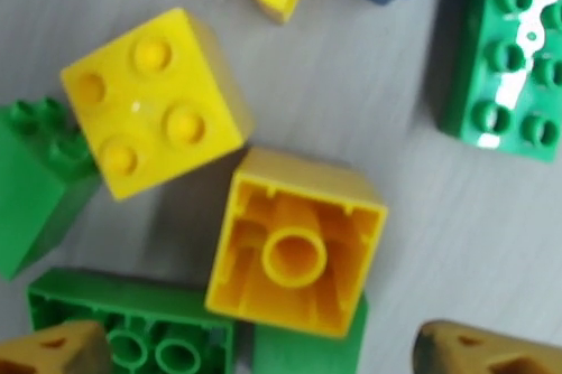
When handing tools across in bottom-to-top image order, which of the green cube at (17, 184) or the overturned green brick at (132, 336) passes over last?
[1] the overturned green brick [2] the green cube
[2] the green cube
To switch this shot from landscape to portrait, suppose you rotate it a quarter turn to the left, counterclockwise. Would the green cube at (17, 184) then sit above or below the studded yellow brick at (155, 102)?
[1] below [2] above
[1] below
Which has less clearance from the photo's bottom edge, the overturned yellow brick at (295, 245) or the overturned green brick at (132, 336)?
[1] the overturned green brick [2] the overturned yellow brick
[1] the overturned green brick
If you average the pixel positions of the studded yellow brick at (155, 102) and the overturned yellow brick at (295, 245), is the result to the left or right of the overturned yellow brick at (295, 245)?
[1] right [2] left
[2] left
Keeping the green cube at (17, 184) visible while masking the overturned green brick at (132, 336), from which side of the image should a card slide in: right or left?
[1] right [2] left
[1] right
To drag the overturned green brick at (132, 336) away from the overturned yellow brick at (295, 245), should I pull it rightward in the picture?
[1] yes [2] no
[2] no
